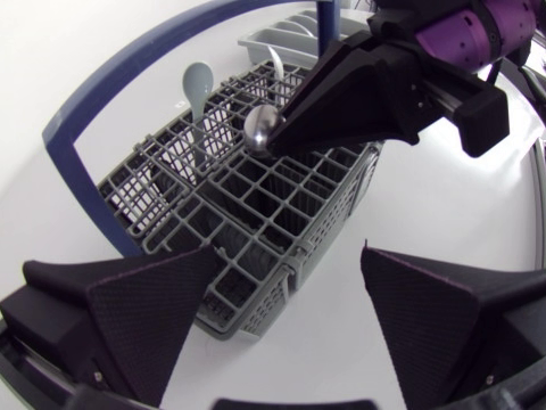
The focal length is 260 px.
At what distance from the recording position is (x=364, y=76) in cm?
10.1

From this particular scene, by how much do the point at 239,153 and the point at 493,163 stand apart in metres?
0.395

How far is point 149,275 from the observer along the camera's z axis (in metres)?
0.063

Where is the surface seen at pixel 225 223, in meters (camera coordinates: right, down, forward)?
(-0.026, 0.011, 0.142)

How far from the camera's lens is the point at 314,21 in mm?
499

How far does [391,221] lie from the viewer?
264 millimetres

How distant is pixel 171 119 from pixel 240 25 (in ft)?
1.511

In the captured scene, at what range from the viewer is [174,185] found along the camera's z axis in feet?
0.523

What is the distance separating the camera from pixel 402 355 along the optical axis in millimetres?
63

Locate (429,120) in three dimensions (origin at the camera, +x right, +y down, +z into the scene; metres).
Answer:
(0.076, -0.041, 0.105)

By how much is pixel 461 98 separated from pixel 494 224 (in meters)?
0.284

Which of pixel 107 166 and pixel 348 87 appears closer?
pixel 348 87

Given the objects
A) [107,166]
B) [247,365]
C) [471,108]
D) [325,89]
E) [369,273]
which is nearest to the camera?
[471,108]

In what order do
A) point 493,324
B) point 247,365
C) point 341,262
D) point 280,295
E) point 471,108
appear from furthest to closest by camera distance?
point 341,262, point 247,365, point 280,295, point 471,108, point 493,324

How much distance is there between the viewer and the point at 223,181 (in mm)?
157

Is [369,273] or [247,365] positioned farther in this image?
[247,365]

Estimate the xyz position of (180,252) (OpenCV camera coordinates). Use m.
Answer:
(-0.032, 0.017, 0.085)

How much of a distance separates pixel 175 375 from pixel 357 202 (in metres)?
0.257

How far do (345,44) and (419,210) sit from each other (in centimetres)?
21.4

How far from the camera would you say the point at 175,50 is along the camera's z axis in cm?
56.2

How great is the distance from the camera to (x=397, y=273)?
0.070 meters

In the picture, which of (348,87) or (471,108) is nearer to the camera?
(471,108)

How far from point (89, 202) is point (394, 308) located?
120 mm
